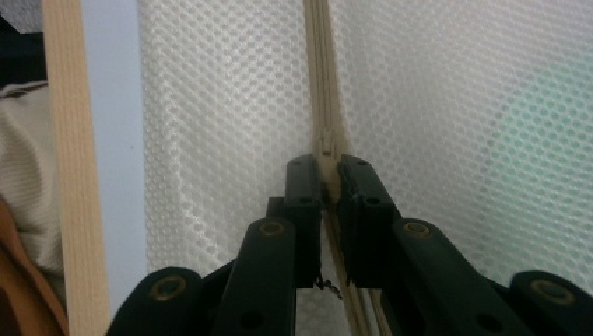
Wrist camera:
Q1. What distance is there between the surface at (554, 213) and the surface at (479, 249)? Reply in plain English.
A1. In the real scene, the surface at (554, 213) and the surface at (479, 249) are separated by 38 millimeters, point to point.

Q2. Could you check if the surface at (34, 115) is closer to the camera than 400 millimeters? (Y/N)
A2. Y

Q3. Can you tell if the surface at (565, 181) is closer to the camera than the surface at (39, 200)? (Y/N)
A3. Y

